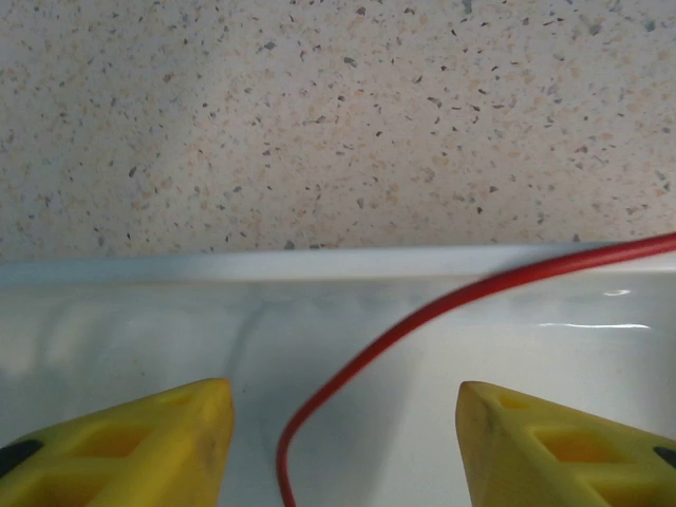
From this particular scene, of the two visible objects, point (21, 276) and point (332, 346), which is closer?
point (21, 276)

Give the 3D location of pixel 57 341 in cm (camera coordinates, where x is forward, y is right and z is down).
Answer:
(12.2, -8.4, 2.7)

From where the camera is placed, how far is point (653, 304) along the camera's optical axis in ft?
0.389

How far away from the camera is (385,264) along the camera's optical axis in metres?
0.075

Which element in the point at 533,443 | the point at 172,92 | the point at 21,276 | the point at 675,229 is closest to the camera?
the point at 533,443

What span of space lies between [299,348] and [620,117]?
131 mm

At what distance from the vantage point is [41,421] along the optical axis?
0.137 metres

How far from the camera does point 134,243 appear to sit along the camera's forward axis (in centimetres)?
15.4

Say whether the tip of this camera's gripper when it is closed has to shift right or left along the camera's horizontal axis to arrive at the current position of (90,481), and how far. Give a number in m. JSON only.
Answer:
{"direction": "left", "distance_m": 0.037}

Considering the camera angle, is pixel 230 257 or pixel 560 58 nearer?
pixel 230 257

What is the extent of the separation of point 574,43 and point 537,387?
0.116m

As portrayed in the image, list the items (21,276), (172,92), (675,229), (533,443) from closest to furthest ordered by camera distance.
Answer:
(533,443) < (21,276) < (675,229) < (172,92)

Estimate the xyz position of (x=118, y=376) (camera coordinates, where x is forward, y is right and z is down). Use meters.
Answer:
(0.141, -0.076, 0.043)

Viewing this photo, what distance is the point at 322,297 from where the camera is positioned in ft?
0.438

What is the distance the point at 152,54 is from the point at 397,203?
0.376ft

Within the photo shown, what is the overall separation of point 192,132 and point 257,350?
0.280 ft

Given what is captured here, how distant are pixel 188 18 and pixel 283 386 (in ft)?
0.478

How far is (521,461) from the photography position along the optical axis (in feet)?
0.204

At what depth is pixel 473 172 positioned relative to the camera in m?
0.140

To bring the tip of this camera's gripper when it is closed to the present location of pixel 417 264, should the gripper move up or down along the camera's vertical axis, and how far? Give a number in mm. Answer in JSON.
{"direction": "up", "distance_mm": 32}

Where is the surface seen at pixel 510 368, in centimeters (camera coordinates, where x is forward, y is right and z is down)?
(12.7, 5.4, 3.6)

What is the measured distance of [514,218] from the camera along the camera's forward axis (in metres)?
0.136

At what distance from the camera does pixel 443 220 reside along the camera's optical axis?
14.0 centimetres

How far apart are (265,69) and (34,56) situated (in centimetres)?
10.1

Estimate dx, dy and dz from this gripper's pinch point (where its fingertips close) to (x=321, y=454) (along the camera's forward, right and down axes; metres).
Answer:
(0.039, -0.007, 0.031)

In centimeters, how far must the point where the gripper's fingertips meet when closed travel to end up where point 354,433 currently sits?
4.5

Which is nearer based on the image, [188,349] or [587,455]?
[587,455]
